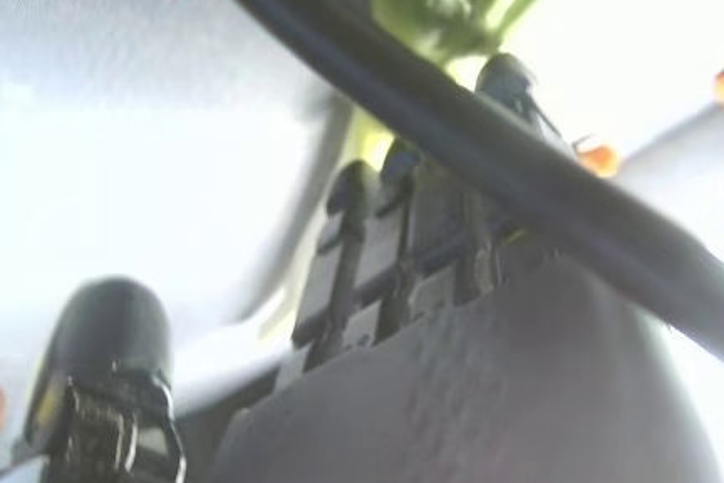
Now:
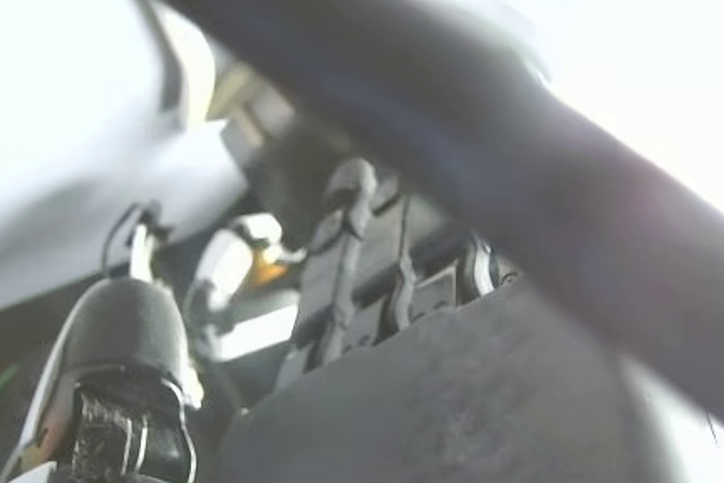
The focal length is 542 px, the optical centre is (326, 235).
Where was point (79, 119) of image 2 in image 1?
[180, 331]
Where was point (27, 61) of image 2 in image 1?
[181, 297]
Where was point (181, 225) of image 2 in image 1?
[185, 406]
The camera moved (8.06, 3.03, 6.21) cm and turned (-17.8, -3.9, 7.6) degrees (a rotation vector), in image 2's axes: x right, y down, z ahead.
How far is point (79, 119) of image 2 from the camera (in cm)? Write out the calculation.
Match in image 1: (180, 331)
Lens distortion: small
Without the rotation = (180, 331) rotated by (17.8, 3.9, -7.6) degrees = (223, 177)
Parallax in x = 223 - 79 = 144 px
Pixels from centre = 223 - 326 = -103 px
Depth = (focal length * move right - pixels from centre * move ahead) / parallax = (542 * 8.06 - (-103) * 6.21) / 144 = (4368.52 - (-639.63)) / 144 = 5008.15 / 144 = 34.8 cm
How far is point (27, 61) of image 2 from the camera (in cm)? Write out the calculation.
Match in image 1: (181, 297)
Lens distortion: small
Without the rotation = (181, 297) rotated by (17.8, 3.9, -7.6) degrees = (217, 144)
Parallax in x = 217 - 27 = 190 px
Pixels from centre = 217 - 326 = -109 px
Depth = (focal length * move right - pixels from centre * move ahead) / parallax = (542 * 8.06 - (-109) * 6.21) / 190 = (4368.52 - (-676.89)) / 190 = 5045.41 / 190 = 26.6 cm
